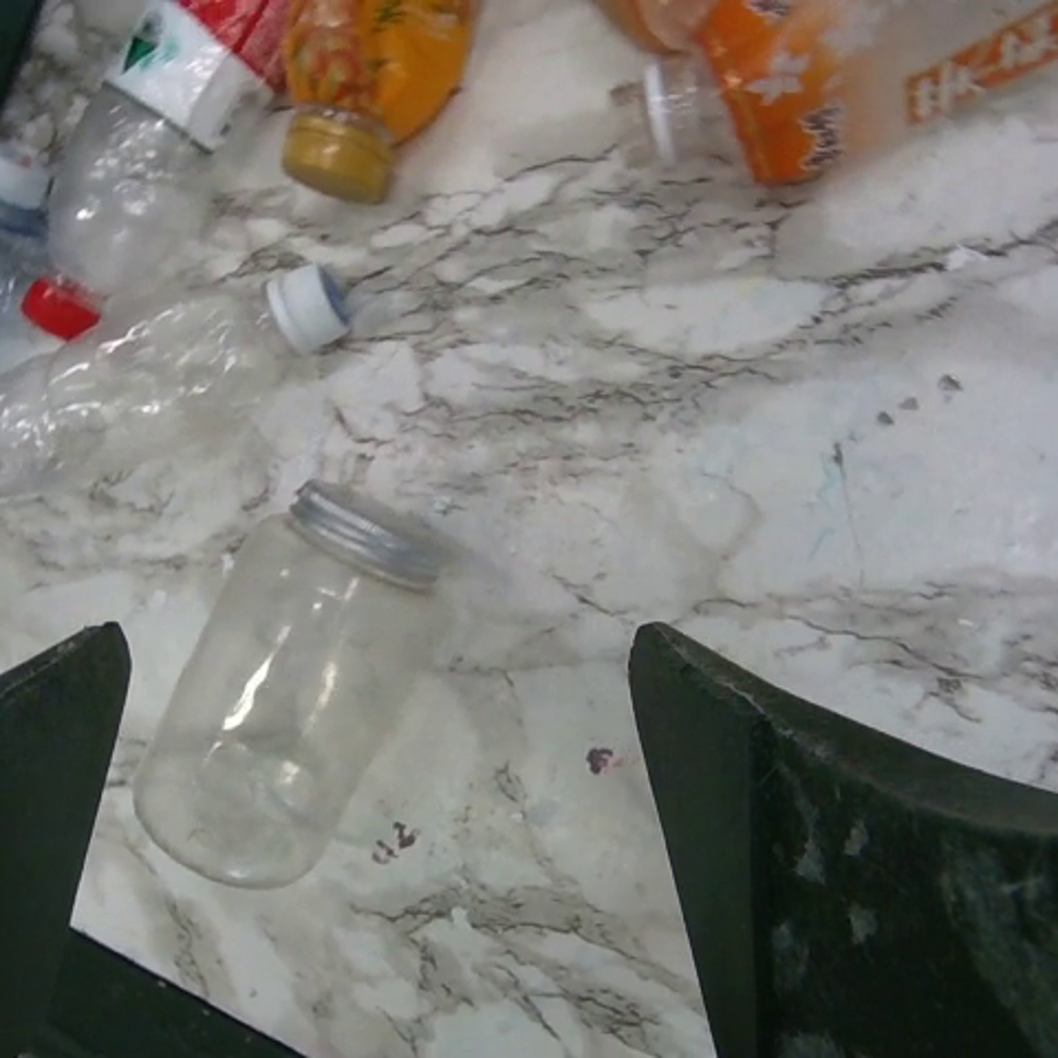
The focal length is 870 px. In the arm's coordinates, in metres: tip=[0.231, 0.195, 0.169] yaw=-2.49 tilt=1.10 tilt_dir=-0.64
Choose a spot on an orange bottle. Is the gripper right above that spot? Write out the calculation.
Orange bottle: pixel (373, 67)
Going straight down, the gripper lands at: (623, 659)
Error right in the picture ~ -0.061 m
Error up in the picture ~ 0.206 m
Picture right, in the arm's axes = (cos(yaw), sin(yaw)) = (cos(-2.49), sin(-2.49)) = (-0.795, -0.606)
Picture up, in the arm's axes = (-sin(yaw), cos(yaw)) = (0.606, -0.795)
Move = error right * picture right + error up * picture up = -0.061 * (-0.795, -0.606) + 0.206 * (0.606, -0.795) = (0.173, -0.127) m
New position = tip + move = (0.231, 0.195) + (0.173, -0.127) = (0.404, 0.068) m
Distance to move = sqrt(0.173**2 + (-0.127)**2) = 0.215 m
Lined up (within 0.02 m)? 0.215 >= 0.02, so no
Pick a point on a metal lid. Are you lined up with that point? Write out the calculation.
Metal lid: pixel (389, 541)
Going straight down, the gripper lands at: (623, 659)
Error right in the picture ~ -0.055 m
Error up in the picture ~ 0.037 m
Picture right, in the arm's axes = (cos(yaw), sin(yaw)) = (cos(-2.49), sin(-2.49)) = (-0.795, -0.606)
Picture up, in the arm's axes = (-sin(yaw), cos(yaw)) = (0.606, -0.795)
Move = error right * picture right + error up * picture up = -0.055 * (-0.795, -0.606) + 0.037 * (0.606, -0.795) = (0.066, 0.004) m
New position = tip + move = (0.231, 0.195) + (0.066, 0.004) = (0.297, 0.199) m
Distance to move = sqrt(0.066**2 + 0.004**2) = 0.066 m
Lined up (within 0.02 m)? 0.066 >= 0.02, so no
